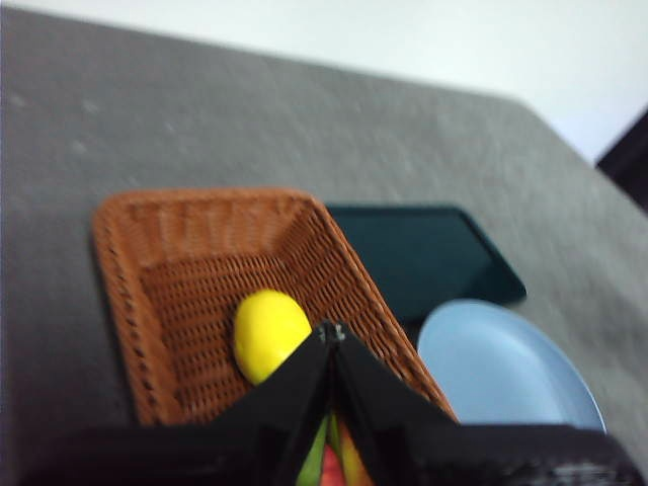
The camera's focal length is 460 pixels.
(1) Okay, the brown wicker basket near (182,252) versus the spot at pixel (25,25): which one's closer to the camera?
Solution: the brown wicker basket near (182,252)
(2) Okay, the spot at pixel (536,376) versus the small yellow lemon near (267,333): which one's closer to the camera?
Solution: the small yellow lemon near (267,333)
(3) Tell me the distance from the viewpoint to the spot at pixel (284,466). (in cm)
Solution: approx. 6.9 centimetres
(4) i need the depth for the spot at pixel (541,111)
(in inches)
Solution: approx. 45.7 inches
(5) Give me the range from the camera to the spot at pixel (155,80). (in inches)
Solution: approx. 22.4 inches
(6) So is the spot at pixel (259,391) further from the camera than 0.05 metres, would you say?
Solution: yes
